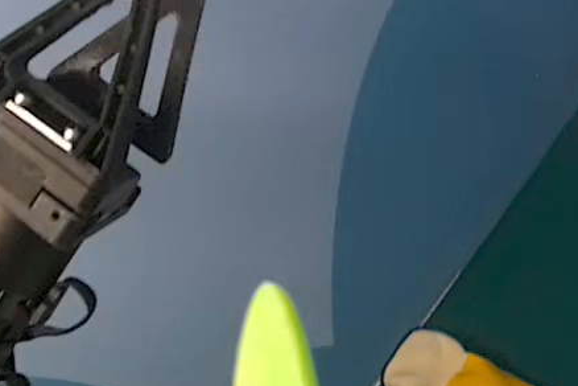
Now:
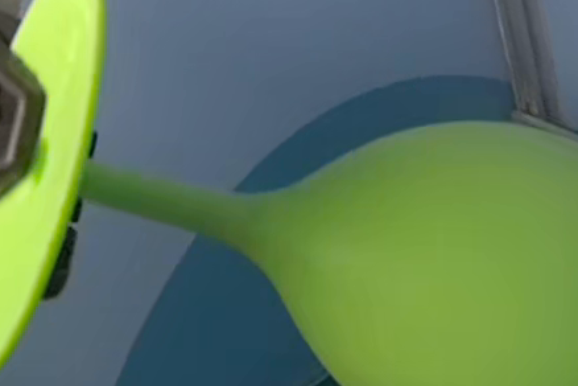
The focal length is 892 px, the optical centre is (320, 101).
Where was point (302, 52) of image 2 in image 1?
out of view
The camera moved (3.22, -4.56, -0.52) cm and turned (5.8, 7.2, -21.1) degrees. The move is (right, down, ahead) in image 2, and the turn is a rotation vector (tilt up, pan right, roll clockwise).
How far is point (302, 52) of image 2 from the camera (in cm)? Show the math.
Same point in image 1: out of view, so can't triangulate
Depth by eye ≈ 82.5 cm
